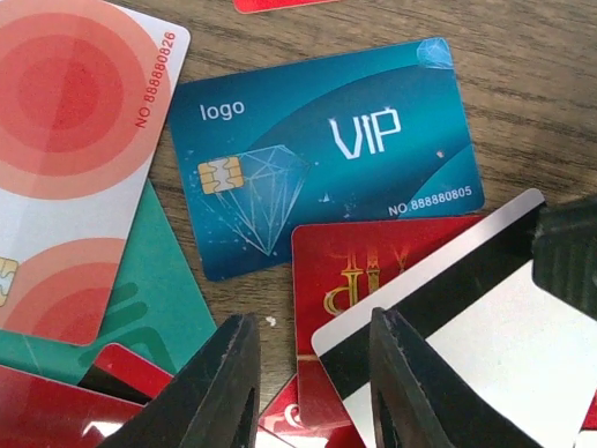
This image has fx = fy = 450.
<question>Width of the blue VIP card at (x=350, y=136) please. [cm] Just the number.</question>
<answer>4.6</answer>
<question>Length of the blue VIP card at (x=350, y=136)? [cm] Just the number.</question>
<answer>8.5</answer>
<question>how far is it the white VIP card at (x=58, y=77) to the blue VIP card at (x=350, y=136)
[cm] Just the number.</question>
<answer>7.9</answer>
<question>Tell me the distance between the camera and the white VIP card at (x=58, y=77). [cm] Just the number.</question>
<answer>11.5</answer>
